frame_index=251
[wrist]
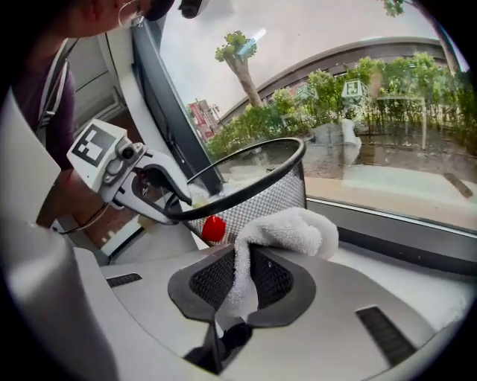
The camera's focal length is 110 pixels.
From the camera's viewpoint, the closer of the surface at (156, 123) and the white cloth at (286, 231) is the white cloth at (286, 231).
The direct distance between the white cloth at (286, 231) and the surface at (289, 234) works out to 0.2 cm.
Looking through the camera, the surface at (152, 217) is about 12.9 cm away.
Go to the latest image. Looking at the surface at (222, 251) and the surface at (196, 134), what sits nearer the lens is the surface at (222, 251).
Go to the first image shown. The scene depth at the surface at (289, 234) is 8.1 cm.
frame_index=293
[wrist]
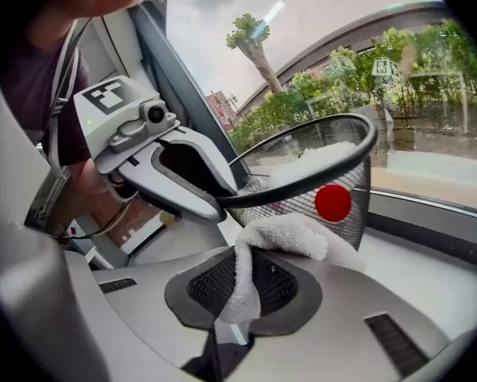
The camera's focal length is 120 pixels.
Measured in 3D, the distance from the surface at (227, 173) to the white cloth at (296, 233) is 8.4 cm.
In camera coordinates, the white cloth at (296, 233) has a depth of 8.0 cm.
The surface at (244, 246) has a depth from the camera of 9.8 cm.
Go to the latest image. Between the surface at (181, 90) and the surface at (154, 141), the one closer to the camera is the surface at (154, 141).
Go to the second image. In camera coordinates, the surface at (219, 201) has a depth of 10.1 cm.
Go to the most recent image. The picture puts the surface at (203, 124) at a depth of 63.5 cm.
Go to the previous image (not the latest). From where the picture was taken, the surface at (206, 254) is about 7.8 cm away.
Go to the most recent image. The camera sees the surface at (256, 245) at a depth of 9.5 cm.
